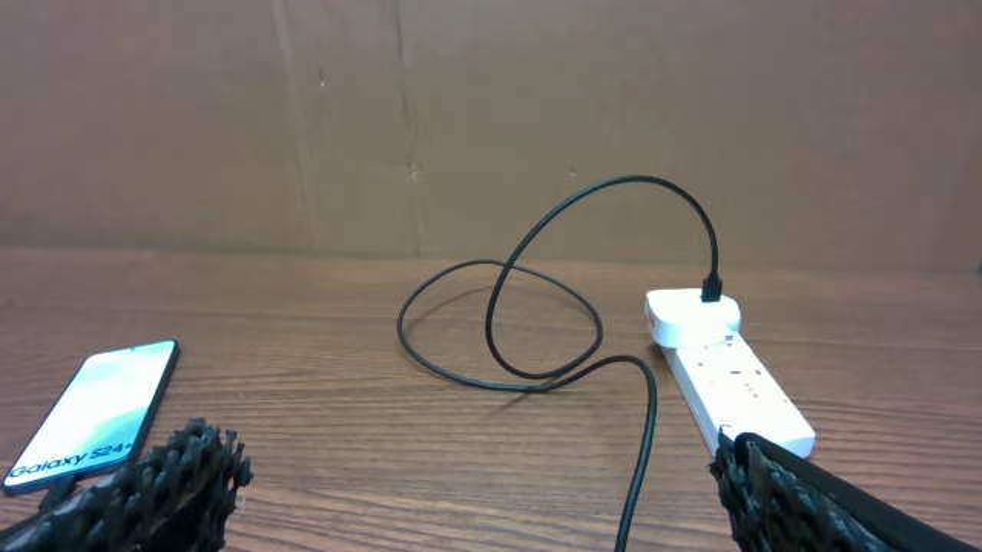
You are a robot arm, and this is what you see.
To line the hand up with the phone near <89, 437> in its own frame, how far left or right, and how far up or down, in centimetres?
Left by 28.6 centimetres, down by 18.3 centimetres.
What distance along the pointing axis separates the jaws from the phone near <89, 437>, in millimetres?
Roughly 199 millimetres.
